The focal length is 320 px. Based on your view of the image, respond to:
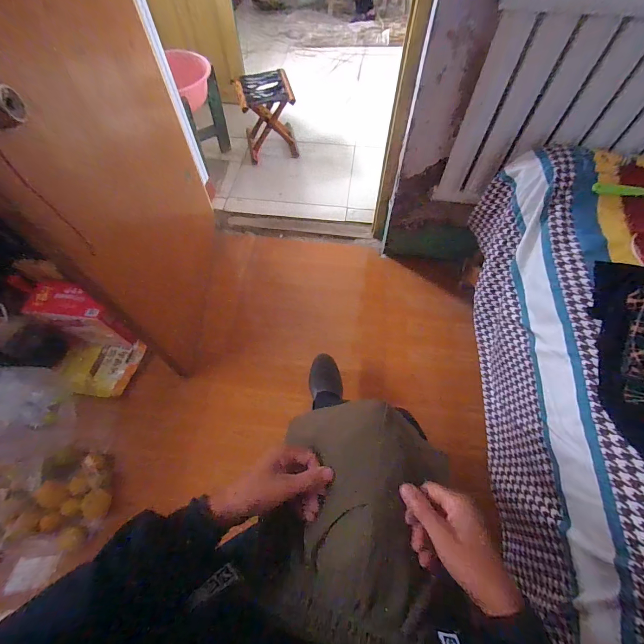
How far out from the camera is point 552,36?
2.210 ft

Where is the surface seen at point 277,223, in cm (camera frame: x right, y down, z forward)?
(-21.2, -46.6, 152.5)

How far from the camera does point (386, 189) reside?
1.202m

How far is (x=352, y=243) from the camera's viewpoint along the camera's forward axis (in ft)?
4.826

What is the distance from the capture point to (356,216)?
1499 millimetres

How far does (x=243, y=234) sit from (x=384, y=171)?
2.167 ft

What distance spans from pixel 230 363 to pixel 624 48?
1392 millimetres

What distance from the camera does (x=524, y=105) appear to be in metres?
0.795

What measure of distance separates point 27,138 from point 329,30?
2.278 metres

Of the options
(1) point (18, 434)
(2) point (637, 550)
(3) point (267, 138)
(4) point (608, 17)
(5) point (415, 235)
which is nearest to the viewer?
(2) point (637, 550)

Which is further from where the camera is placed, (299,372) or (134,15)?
(299,372)

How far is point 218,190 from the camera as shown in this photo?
152.3cm

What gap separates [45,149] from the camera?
0.664 m

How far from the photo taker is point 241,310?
1.437 metres

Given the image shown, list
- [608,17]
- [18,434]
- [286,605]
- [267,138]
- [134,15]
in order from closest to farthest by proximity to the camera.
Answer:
[286,605], [608,17], [134,15], [18,434], [267,138]

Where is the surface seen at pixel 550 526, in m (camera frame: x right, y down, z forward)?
(0.442, 0.397, 0.625)

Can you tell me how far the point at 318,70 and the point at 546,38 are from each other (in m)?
1.735

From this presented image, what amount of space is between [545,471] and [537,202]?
611 millimetres

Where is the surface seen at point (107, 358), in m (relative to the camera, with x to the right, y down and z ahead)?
(-0.733, 0.126, 1.104)

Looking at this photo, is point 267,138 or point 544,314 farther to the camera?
point 267,138

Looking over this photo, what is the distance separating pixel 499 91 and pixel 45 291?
139.0 cm

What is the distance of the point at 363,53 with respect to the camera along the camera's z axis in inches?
83.52
